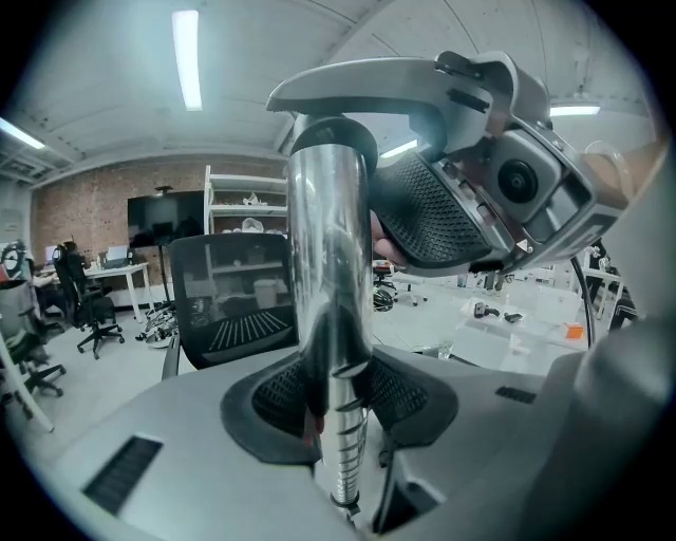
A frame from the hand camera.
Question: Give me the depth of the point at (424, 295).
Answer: 2887 mm

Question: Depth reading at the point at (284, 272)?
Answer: 724 mm

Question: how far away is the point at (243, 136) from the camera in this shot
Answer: 2307 mm

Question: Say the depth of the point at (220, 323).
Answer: 509 mm

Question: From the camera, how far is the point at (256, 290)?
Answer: 636 mm

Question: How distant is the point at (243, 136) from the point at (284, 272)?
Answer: 3362 mm

